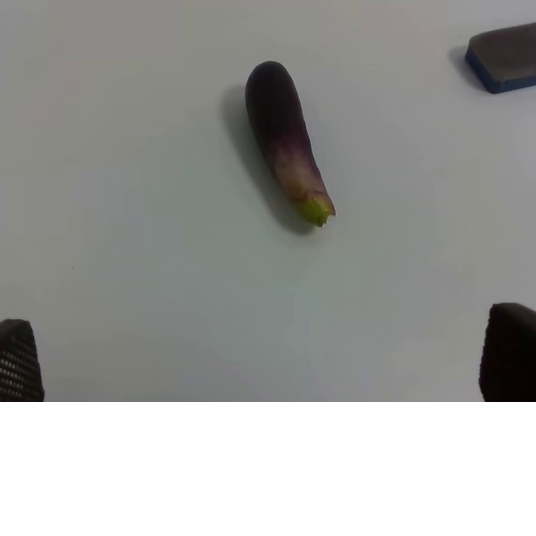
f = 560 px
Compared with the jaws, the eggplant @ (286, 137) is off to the right.
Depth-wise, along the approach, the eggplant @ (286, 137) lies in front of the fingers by 30.7 cm.
